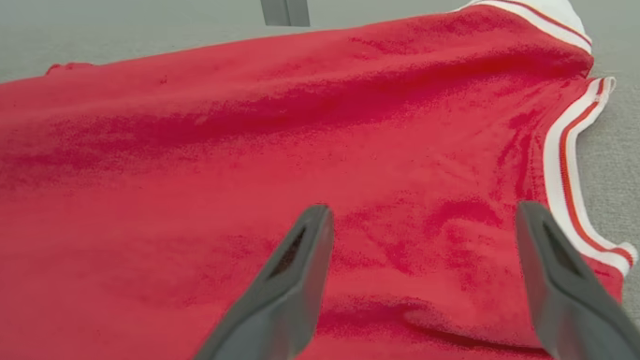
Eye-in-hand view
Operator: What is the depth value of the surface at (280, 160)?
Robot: ~9.5in
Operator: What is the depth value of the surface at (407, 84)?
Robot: ~10.3in
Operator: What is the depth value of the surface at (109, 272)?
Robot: ~7.9in
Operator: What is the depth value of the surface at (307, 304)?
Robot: ~3.5in
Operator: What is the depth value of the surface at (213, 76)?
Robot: ~10.4in
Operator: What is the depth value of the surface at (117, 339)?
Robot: ~7.0in
